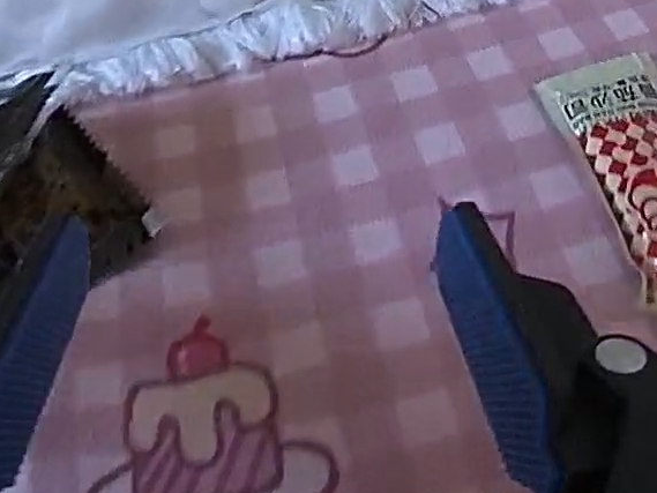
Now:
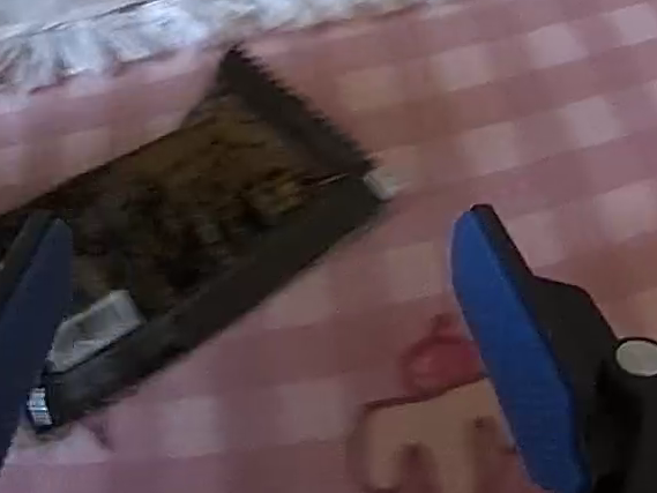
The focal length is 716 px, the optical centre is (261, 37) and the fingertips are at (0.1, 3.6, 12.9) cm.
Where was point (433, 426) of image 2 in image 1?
[183, 404]
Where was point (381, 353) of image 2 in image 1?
[155, 346]
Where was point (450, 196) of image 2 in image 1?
[226, 228]
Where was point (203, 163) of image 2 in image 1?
[28, 199]
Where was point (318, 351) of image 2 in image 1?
[106, 343]
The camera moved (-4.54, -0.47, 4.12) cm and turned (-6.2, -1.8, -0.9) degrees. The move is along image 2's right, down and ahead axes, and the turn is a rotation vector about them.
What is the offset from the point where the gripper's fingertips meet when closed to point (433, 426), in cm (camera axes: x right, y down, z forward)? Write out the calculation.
Match in image 1: (183, 404)
Lens distortion: too large to triangulate
Depth: about 11.5 cm
Right of the camera: about 3.2 cm
Down from the camera: about 7.2 cm
From the fingertips = (right, down, depth) - fingertips = (3.2, 7.2, 11.5) - (0.1, 3.6, 12.9) = (3.1, 3.6, -1.4) cm
Between the fingers? no
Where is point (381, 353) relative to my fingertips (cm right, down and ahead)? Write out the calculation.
Match in image 1: (155, 346)
Lens distortion: too large to triangulate
Depth: about 12.7 cm
Right of the camera: about 2.3 cm
Down from the camera: about 6.1 cm
From the fingertips = (right, down, depth) - fingertips = (2.3, 6.1, 12.7) - (0.1, 3.6, 12.9) = (2.2, 2.5, -0.2) cm
Between the fingers? no
